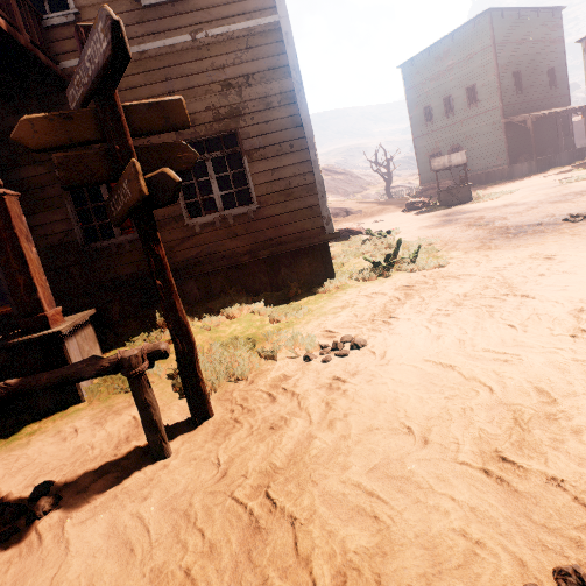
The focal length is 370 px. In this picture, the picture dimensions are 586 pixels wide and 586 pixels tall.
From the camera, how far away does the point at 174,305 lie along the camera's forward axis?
10.4 feet

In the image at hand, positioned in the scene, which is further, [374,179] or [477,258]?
[374,179]

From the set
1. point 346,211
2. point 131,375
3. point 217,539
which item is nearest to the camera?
point 217,539

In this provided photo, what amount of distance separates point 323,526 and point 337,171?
61441 mm

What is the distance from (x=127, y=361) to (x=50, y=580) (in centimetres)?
130

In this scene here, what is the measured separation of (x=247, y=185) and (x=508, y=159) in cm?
2628

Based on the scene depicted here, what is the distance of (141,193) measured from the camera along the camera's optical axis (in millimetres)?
2505

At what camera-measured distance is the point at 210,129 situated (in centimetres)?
670

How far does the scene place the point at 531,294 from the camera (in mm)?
4656

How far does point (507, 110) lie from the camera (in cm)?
2616

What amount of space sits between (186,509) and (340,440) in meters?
1.13

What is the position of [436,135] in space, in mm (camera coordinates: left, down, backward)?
(-11695, -12991, -30894)

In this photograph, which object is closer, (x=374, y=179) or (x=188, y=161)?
(x=188, y=161)

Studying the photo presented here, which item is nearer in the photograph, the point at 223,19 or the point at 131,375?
the point at 131,375

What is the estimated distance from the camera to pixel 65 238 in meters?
6.69

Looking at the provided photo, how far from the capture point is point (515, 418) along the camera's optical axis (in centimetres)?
257

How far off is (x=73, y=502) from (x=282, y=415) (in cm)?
166

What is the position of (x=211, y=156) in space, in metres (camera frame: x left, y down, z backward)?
(1.54, -2.56, -6.80)

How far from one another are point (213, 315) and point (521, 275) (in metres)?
4.63

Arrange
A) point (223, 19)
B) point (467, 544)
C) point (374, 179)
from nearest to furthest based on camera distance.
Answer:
point (467, 544)
point (223, 19)
point (374, 179)

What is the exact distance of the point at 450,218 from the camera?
1353 centimetres

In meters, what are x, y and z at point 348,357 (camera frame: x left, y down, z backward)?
(-0.59, 0.68, -4.09)

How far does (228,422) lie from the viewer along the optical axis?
10.8 ft
